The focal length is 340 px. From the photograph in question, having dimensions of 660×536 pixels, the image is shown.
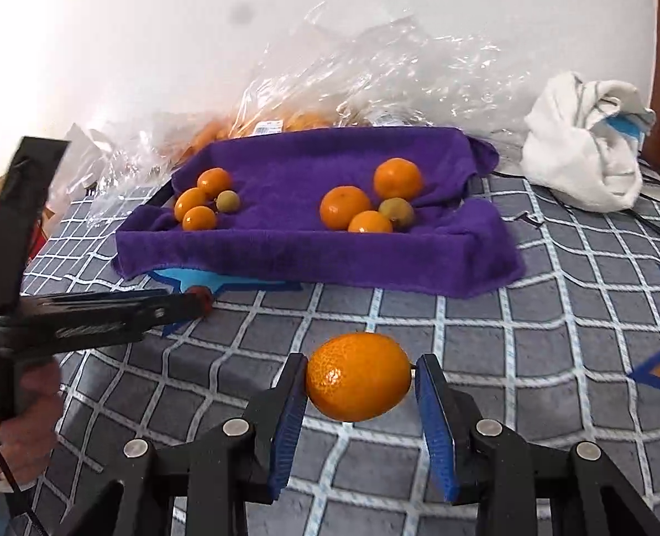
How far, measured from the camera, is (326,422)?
16.4 centimetres

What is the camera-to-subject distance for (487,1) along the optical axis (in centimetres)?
34.1

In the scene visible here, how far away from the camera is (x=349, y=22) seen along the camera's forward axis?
417 mm

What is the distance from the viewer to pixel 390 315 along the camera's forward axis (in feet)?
0.70

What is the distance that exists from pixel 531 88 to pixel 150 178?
21.53 inches

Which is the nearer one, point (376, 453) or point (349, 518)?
point (349, 518)

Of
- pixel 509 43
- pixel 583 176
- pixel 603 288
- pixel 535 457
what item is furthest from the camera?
pixel 509 43

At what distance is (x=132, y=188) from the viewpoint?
439 mm

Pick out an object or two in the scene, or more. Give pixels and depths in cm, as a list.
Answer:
- purple towel-lined tray (299, 248): 23.7 cm
- crumpled white cloth (584, 143): 22.3 cm

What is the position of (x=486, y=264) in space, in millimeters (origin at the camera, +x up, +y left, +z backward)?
(2, -102, -206)

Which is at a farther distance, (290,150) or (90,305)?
(290,150)

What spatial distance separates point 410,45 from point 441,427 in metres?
0.49

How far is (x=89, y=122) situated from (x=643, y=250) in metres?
1.04

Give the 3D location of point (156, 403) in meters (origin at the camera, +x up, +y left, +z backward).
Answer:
(-0.086, 0.115, -0.188)

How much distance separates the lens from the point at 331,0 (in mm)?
400

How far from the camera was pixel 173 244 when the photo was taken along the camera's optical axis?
27.3 centimetres

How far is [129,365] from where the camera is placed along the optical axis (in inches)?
8.38

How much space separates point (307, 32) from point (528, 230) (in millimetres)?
431
